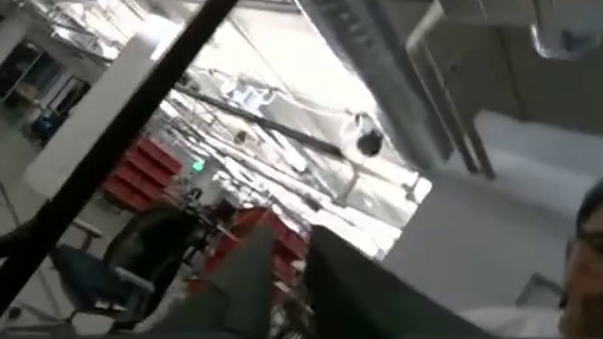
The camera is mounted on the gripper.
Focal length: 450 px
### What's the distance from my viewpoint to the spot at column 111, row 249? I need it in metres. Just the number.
2.91

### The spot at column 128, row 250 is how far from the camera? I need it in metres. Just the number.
2.82

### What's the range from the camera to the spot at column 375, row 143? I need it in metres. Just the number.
4.78

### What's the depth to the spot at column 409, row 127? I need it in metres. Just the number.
3.82

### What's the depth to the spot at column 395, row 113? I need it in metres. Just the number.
3.65

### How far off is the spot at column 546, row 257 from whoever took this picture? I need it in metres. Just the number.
3.53

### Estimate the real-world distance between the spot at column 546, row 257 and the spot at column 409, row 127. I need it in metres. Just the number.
1.40

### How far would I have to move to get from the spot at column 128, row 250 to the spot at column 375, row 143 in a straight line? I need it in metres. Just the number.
2.82

